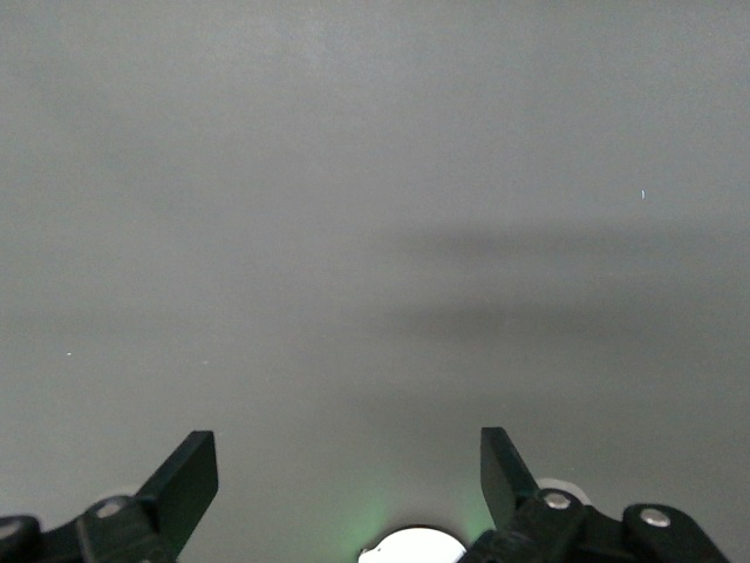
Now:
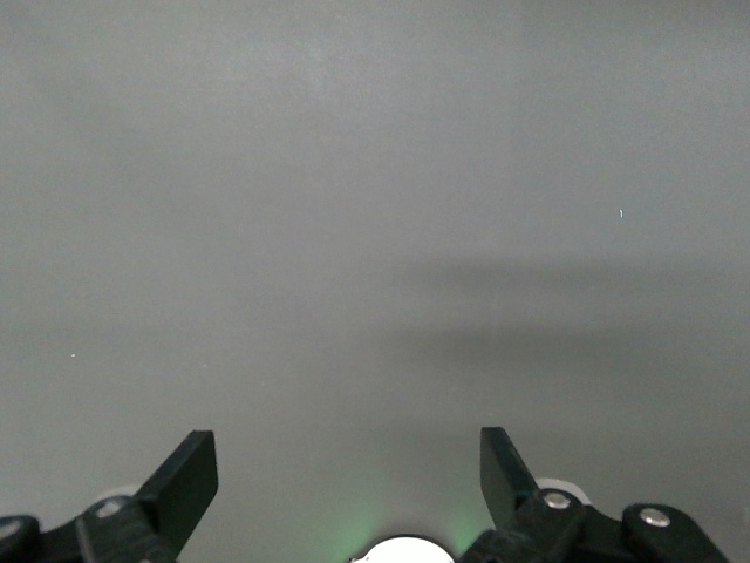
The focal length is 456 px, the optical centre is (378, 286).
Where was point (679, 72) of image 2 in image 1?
[710, 36]
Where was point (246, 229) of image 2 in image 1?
[244, 219]
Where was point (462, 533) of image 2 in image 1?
[474, 524]
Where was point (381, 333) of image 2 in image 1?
[389, 325]
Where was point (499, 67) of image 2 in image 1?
[513, 37]
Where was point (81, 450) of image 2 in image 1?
[83, 449]
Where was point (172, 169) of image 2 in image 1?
[162, 157]
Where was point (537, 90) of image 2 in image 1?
[553, 62]
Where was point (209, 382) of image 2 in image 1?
[211, 379]
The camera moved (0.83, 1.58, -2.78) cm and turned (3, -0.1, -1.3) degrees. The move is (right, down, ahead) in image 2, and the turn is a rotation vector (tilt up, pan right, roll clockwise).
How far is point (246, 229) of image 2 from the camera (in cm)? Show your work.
In image 1: (244, 219)
Lens distortion: small
Without the rotation = (244, 219) rotated by (-3, 0.1, 1.3) degrees = (247, 240)
Disparity in y = 240 − 229 = 11 px
Pixels from centre = 240 − 286 = -46 px
Depth = (focal length × move down − pixels from centre × move ahead) / disparity = (456 × 1.58 − (-46) × (-2.78)) / 11 = (720.48 − 127.88) / 11 = 592.6 / 11 = 53.9 cm
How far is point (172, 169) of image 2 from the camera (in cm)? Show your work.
In image 1: (162, 157)
Lens distortion: small
Without the rotation = (162, 157) rotated by (-3, 0.1, 1.3) degrees = (169, 178)
Disparity in y = 178 − 169 = 9 px, too small to triangulate
Depth by eye ≈ 53.4 cm
